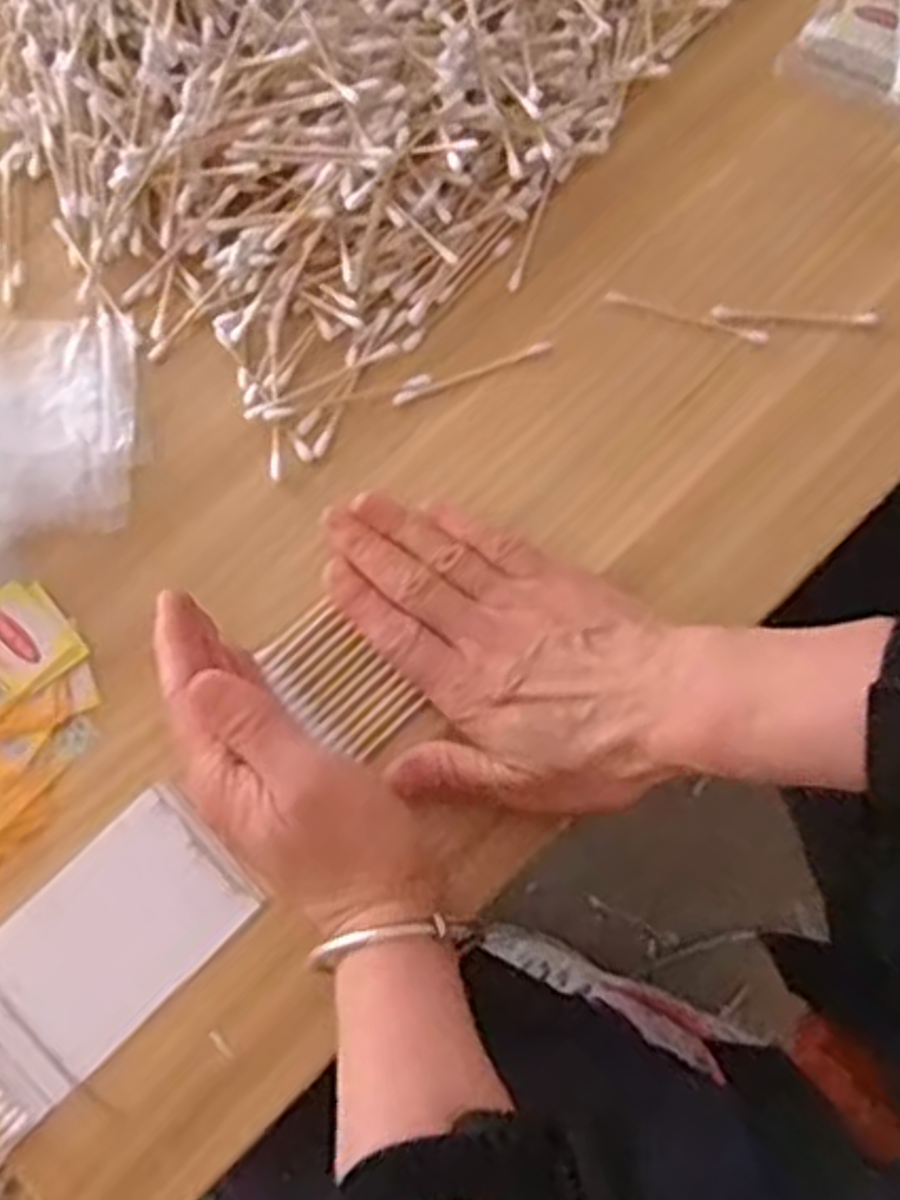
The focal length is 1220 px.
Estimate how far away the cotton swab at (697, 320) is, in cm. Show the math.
Edge pixels: (605, 293), (771, 336)
Actual size ≈ 7.2 cm
Size in pixels = √((771 − 605)² + (336 − 293)²) = 171 px
Depth = focal length × actual size ÷ size in pixels = 1220 × 7.2 ÷ 171 = 51.4 cm
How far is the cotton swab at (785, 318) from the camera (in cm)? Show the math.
Edge pixels: (710, 317), (880, 321)
Actual size ≈ 7.0 cm
Size in pixels = √((880 − 710)² + (321 − 317)²) = 170 px
Depth = focal length × actual size ÷ size in pixels = 1220 × 7.0 ÷ 170 = 50.2 cm
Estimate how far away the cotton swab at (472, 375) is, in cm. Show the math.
Edge pixels: (389, 397), (554, 351)
Actual size ≈ 7.0 cm
Size in pixels = √((554 − 389)² + (397 − 351)²) = 171 px
Depth = focal length × actual size ÷ size in pixels = 1220 × 7.0 ÷ 171 = 49.9 cm
